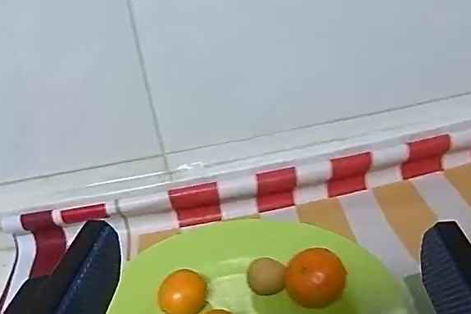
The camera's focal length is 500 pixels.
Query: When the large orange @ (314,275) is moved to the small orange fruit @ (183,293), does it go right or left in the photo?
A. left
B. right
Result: A
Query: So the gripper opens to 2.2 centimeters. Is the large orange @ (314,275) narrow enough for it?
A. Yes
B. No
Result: B
